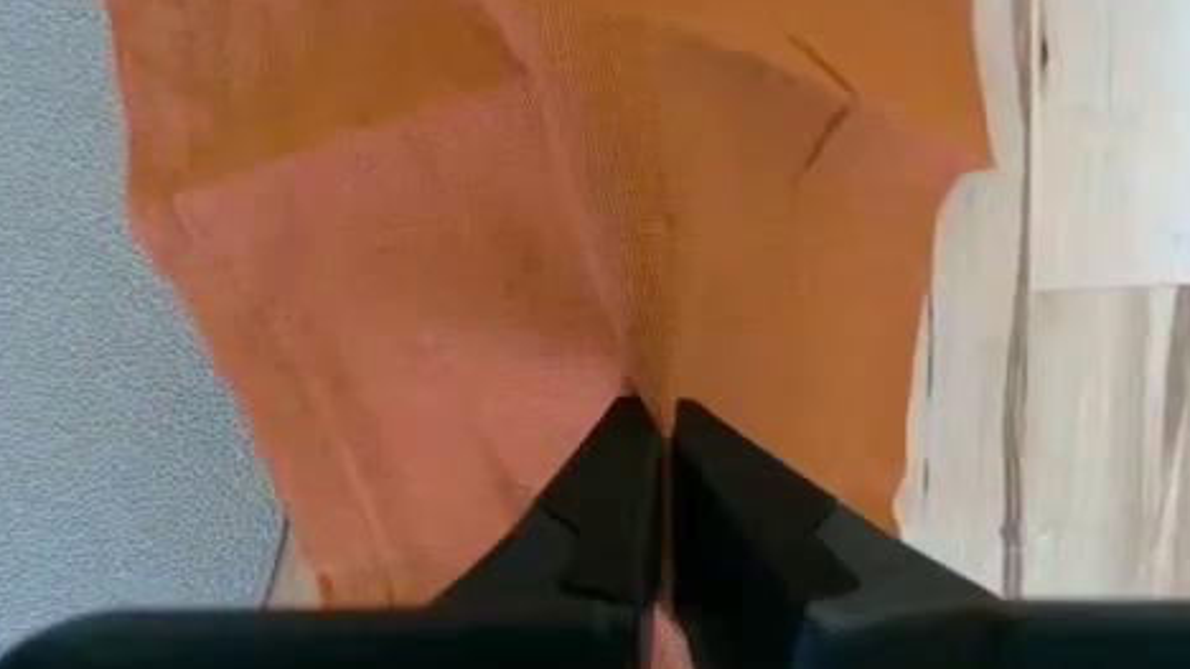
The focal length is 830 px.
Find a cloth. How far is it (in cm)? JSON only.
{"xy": [441, 151], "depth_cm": 15.5}
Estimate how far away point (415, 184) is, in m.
0.16
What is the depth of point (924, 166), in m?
0.18
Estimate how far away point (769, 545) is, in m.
0.07
